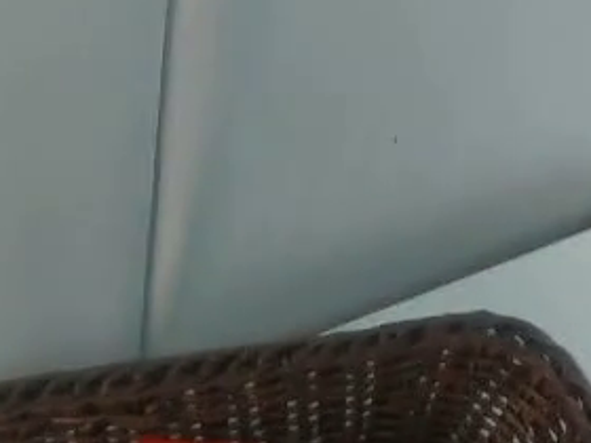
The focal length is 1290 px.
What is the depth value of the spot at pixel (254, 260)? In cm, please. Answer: Depth: 55.2 centimeters.
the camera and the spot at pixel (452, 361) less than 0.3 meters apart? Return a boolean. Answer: false
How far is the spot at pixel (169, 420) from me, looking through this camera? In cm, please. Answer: Looks like 47.2 centimeters.
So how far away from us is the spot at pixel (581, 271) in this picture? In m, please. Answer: Estimated at 0.616 meters.
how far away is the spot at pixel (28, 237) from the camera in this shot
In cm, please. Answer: I'd say 45.8 centimeters.
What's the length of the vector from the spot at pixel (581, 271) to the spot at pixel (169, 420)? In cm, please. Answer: I'd say 23.4 centimeters.
